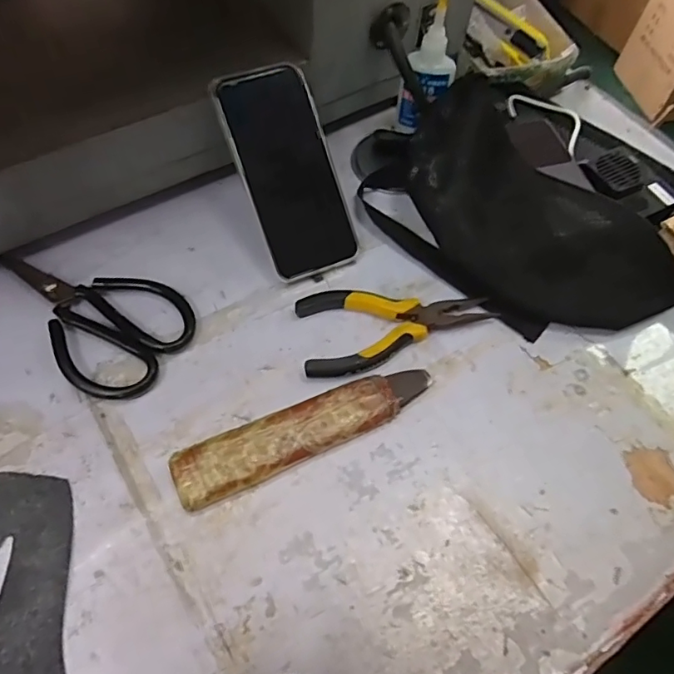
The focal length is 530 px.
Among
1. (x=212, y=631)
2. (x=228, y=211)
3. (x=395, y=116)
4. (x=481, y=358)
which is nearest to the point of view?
(x=212, y=631)

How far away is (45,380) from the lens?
39.3 centimetres

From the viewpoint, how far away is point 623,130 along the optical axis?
55.6 cm

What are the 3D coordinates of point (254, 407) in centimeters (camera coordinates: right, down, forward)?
(-6.1, 5.2, 38.9)

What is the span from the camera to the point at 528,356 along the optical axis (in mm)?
421

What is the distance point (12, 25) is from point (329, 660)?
0.56 m

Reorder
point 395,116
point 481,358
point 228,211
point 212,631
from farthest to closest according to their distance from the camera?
point 395,116, point 228,211, point 481,358, point 212,631

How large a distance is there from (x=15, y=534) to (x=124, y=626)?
9.4 centimetres

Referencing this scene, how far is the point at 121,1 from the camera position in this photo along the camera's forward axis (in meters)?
0.48

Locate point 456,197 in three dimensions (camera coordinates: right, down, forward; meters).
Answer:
(0.094, -0.109, 0.415)

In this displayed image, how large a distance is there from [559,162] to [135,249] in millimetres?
383

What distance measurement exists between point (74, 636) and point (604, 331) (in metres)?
0.43

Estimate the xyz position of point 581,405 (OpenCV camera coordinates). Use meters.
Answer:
(0.186, 0.052, 0.403)

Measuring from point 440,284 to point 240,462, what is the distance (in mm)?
223

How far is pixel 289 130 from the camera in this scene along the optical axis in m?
0.43

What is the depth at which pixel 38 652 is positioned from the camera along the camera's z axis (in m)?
0.31

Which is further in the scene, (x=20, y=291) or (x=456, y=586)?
(x=20, y=291)

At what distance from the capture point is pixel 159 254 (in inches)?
17.85

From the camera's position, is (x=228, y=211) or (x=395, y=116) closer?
(x=228, y=211)

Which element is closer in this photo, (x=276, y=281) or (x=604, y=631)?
(x=604, y=631)

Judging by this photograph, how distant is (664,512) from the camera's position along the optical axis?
364 mm

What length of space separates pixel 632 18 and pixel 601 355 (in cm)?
206.1

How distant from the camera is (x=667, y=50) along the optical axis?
179.5 centimetres
